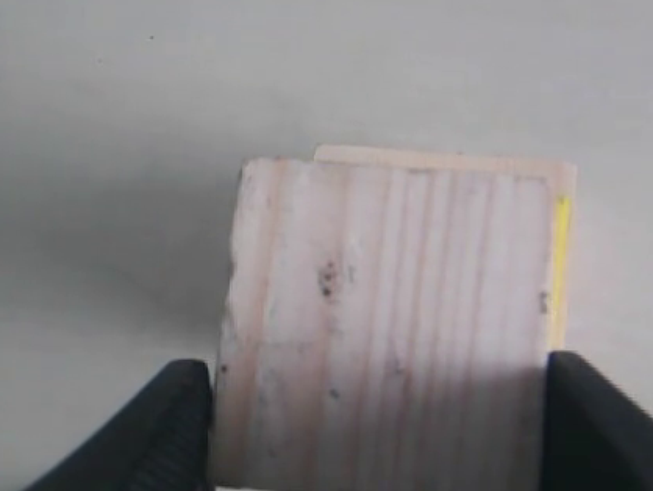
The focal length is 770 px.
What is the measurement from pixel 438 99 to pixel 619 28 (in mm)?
74

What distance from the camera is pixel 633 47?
0.948 ft

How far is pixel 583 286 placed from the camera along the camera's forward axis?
289mm

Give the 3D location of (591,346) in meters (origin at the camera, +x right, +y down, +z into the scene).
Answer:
(0.099, 0.038, 0.288)

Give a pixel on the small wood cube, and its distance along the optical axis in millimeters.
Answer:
[389,326], 113 millimeters

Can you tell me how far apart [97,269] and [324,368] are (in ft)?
0.80

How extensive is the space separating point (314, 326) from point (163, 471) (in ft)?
0.09

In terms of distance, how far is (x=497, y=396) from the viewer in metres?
0.11

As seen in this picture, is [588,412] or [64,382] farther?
[64,382]

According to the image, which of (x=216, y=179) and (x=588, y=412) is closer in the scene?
(x=588, y=412)

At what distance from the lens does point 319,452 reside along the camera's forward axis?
114 millimetres

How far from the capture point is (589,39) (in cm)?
29.3

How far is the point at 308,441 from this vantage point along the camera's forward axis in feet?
0.38

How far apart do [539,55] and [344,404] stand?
0.22 meters

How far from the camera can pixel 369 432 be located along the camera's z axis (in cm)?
11.3

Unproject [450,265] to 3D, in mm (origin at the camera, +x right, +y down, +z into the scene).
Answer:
(18, 3, 112)

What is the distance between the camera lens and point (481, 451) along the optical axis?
0.364 ft

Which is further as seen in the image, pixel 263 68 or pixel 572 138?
pixel 263 68
